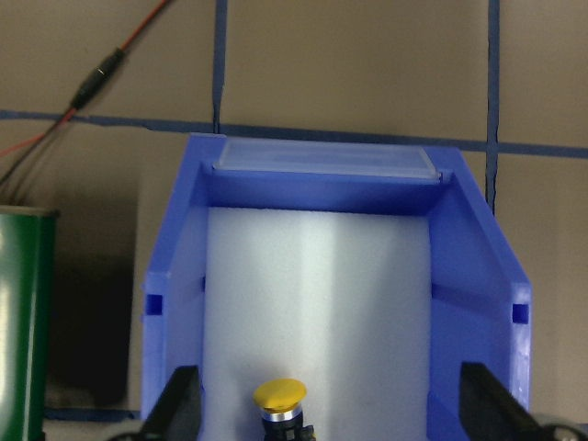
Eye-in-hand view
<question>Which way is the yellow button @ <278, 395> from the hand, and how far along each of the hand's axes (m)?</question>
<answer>0.024 to the left, 0.080 down, 0.131 forward</answer>
